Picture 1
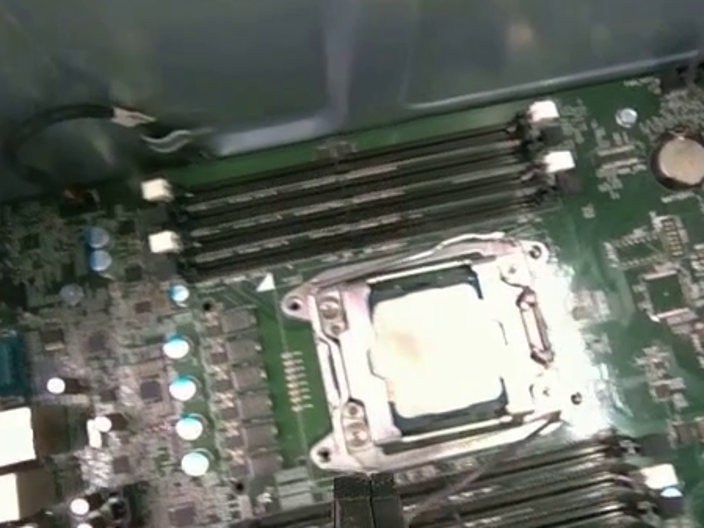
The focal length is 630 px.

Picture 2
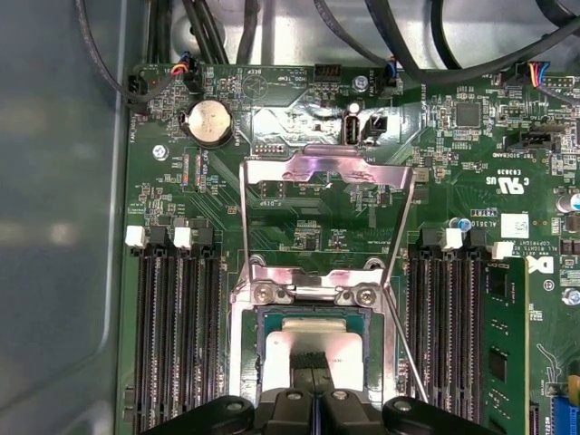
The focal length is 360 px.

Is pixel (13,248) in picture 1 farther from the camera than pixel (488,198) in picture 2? yes
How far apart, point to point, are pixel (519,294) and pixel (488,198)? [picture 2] about 5.1 centimeters
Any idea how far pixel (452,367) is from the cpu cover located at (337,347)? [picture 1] about 4.2 centimeters
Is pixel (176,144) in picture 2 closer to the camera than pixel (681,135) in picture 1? yes
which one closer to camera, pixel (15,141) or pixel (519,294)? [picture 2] pixel (15,141)
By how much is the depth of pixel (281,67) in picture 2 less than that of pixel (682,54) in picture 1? 7.8 centimeters
